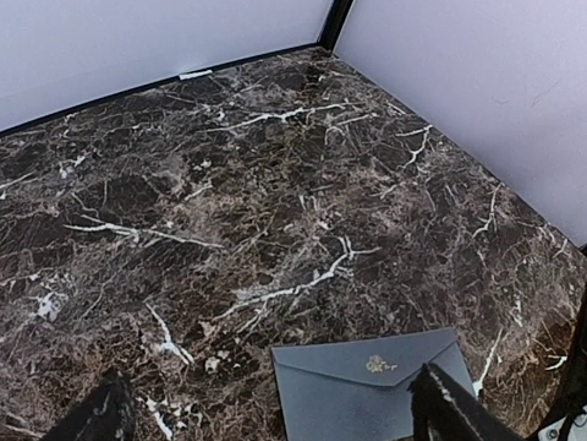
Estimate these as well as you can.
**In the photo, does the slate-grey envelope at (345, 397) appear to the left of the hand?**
no

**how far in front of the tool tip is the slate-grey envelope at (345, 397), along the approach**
~6.6 inches

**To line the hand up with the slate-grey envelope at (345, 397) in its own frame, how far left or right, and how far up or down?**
right: 2.7 inches, down: 9.6 inches

